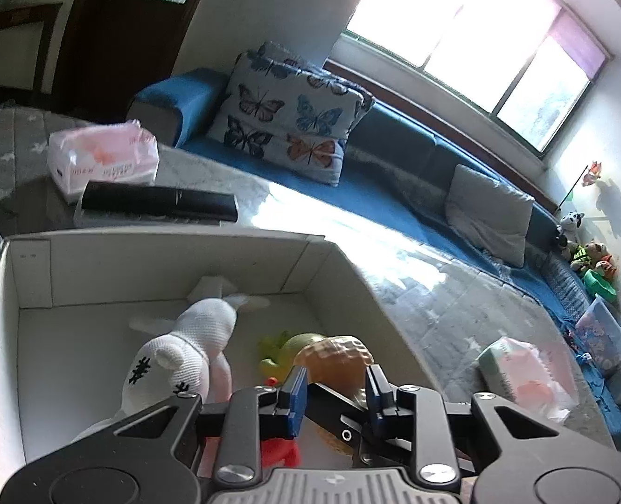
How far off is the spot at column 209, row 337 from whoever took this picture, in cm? 21.0 cm
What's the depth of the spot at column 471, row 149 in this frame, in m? 2.157 m
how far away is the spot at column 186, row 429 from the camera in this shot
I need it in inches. 2.9 in
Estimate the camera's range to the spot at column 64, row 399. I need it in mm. 168 mm
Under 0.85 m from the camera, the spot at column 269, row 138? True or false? false
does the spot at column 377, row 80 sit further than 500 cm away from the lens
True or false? false
